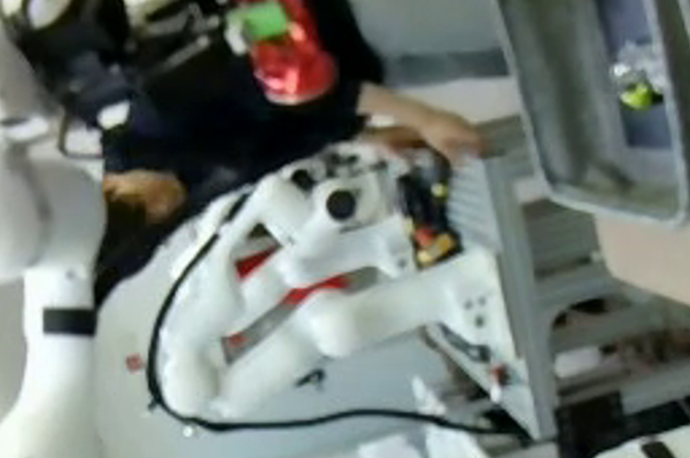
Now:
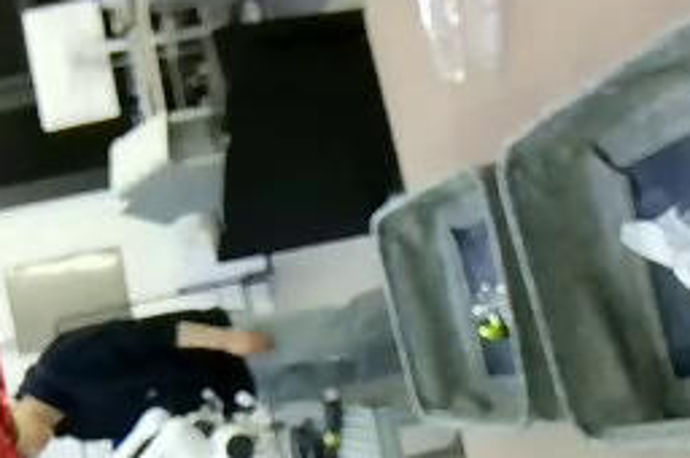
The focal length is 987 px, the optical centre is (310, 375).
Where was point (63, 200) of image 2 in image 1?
out of view
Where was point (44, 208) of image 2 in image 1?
out of view
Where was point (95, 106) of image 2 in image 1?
out of view
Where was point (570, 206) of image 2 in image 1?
out of view
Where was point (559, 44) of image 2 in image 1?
out of view
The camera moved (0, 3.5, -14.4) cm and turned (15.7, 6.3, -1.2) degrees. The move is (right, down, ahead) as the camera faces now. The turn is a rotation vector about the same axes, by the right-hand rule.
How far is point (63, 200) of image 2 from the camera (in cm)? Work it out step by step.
Match in image 1: out of view, so can't triangulate
Estimated depth ≈ 580.7 cm
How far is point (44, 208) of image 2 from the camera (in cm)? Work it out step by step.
Match in image 1: out of view, so can't triangulate
Estimated depth ≈ 577.6 cm
